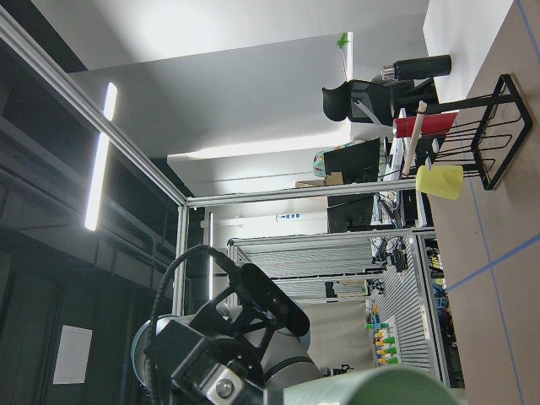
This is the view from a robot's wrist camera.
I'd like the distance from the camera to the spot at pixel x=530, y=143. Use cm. 69.2 cm
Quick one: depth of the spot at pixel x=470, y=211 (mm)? 1010 mm
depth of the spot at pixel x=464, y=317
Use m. 1.136 m
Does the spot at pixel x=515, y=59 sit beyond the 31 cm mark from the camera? yes
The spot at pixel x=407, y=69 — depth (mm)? 1382 mm
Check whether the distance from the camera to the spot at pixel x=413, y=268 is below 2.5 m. yes
